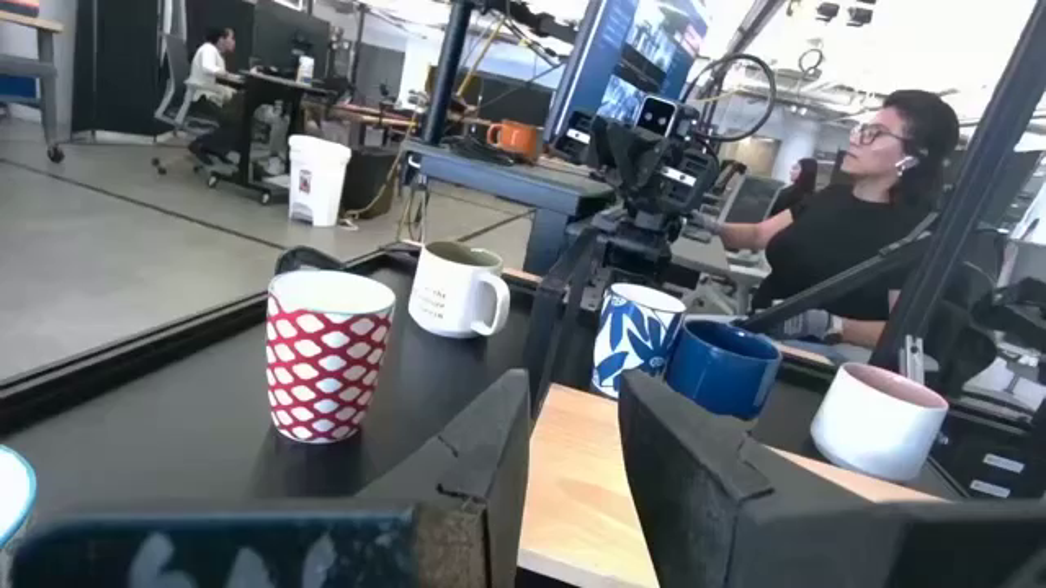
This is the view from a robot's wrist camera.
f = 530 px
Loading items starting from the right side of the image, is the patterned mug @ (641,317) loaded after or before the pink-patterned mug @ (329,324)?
before
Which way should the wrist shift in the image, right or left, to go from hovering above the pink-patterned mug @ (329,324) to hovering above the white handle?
right
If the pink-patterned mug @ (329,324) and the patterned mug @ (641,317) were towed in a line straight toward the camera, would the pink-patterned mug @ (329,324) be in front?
yes
